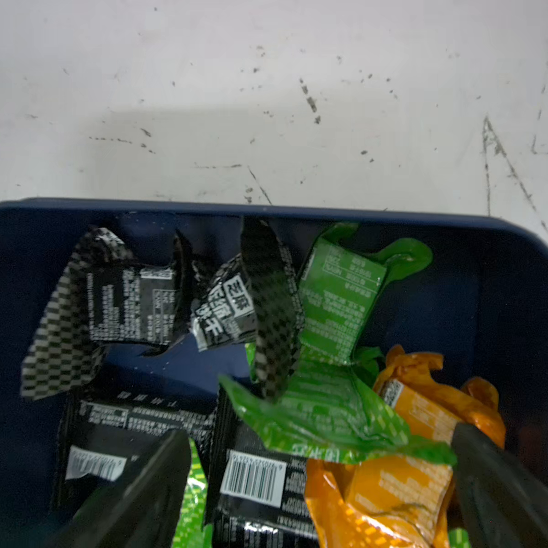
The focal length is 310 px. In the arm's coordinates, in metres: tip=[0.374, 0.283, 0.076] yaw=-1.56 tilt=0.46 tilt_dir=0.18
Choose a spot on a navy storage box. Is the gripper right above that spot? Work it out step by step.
Navy storage box: at (481, 309)
Spot straight below the gripper: (319, 443)
Offset right in the image ≈ 0.069 m
Offset up in the image ≈ 0.034 m
Image right, in the arm's axes = (cos(yaw), sin(yaw)) = (cos(-1.56), sin(-1.56)) = (0.011, -1.000)
Image up, in the arm's axes = (-sin(yaw), cos(yaw)) = (1.000, 0.011)
Move = offset right × image right + offset up × image up = 0.069 × (0.011, -1.000) + 0.034 × (1.000, 0.011) = (0.035, -0.069) m
Goal = tip + move = (0.374, 0.283) + (0.035, -0.069) = (0.409, 0.214) m
Distance to move = √(0.035² + (-0.069)²) = 0.077 m
Lined up (within 0.02 m)? 0.077 ≥ 0.02, so no
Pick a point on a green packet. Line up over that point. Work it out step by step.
Green packet: at (329, 421)
Spot straight below the gripper: (319, 443)
Offset right in the image ≈ 0.003 m
Offset up in the image ≈ 0.005 m
Image right, in the arm's axes = (cos(yaw), sin(yaw)) = (cos(-1.56), sin(-1.56)) = (0.011, -1.000)
Image up, in the arm's axes = (-sin(yaw), cos(yaw)) = (1.000, 0.011)
Move = offset right × image right + offset up × image up = 0.003 × (0.011, -1.000) + 0.005 × (1.000, 0.011) = (0.005, -0.003) m
Goal = tip + move = (0.374, 0.283) + (0.005, -0.003) = (0.379, 0.280) m
Distance to move = √(0.005² + (-0.003)²) = 0.006 m
Lined up already (within 0.02 m)? 0.006 < 0.02, so yes
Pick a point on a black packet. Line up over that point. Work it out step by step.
Black packet: at (255, 499)
Spot straight below the gripper: (319, 443)
Offset right in the image ≈ -0.027 m
Offset up in the image ≈ -0.036 m
Image right, in the arm's axes = (cos(yaw), sin(yaw)) = (cos(-1.56), sin(-1.56)) = (0.011, -1.000)
Image up, in the arm's axes = (-sin(yaw), cos(yaw)) = (1.000, 0.011)
Move = offset right × image right + offset up × image up = -0.027 × (0.011, -1.000) + (-0.036) × (1.000, 0.011) = (-0.036, 0.027) m
Goal = tip + move = (0.374, 0.283) + (-0.036, 0.027) = (0.338, 0.310) m
Distance to move = √((-0.036)² + 0.027²) = 0.045 m
Lined up already (within 0.02 m)? 0.045 ≥ 0.02, so no
